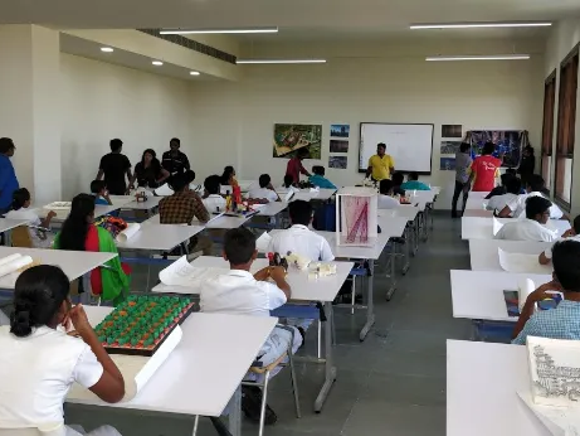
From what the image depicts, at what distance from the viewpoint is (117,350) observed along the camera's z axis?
7.79 feet

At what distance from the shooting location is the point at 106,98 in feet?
37.0

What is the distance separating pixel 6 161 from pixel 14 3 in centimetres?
161

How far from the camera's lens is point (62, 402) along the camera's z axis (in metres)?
2.04

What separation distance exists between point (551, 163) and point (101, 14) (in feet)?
21.4

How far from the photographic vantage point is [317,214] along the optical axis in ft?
21.1

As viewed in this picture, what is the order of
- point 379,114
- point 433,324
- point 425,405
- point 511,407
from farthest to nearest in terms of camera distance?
point 379,114 → point 433,324 → point 425,405 → point 511,407

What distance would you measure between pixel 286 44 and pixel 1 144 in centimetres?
775

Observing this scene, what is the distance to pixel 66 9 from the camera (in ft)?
23.2

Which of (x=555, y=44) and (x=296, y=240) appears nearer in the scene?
(x=296, y=240)

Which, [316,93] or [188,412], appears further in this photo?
[316,93]

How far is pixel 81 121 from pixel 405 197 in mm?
5107

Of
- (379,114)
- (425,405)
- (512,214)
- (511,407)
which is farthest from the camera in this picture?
(379,114)

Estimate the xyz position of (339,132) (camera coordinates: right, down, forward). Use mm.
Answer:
(984, -1700, 13998)

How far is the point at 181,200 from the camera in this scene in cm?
625

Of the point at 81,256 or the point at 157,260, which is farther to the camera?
the point at 157,260

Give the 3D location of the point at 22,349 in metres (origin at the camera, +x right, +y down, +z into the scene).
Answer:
(-0.75, 0.37, 1.96)

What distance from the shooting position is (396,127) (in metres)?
13.6

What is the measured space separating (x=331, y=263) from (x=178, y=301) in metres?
1.49

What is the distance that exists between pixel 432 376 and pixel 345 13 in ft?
13.7

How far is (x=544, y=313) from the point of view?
2.59 metres

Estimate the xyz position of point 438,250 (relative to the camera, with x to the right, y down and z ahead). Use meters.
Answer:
(1.91, 0.41, 8.95)

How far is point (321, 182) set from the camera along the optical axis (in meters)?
11.1
